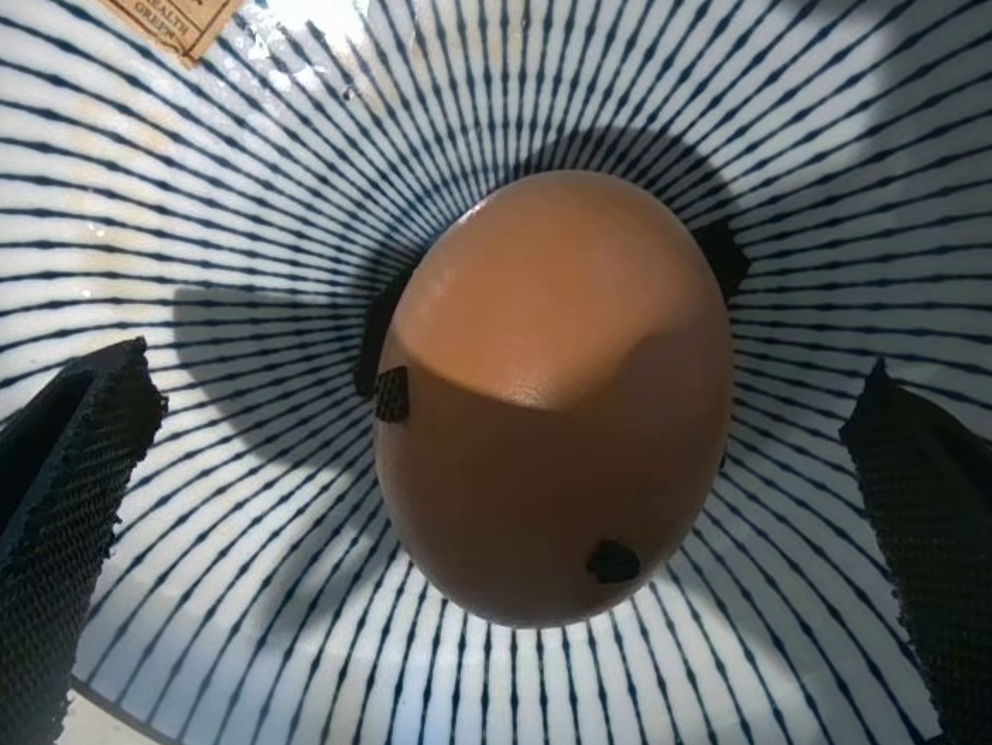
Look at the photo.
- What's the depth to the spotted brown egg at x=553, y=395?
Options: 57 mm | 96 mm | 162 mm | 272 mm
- 96 mm
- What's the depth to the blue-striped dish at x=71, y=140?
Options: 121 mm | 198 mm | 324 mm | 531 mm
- 121 mm
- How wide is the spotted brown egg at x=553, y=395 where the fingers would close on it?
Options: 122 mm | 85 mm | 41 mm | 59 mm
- 41 mm
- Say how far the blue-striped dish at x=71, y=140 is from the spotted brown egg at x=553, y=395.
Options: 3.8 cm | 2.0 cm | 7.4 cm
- 7.4 cm
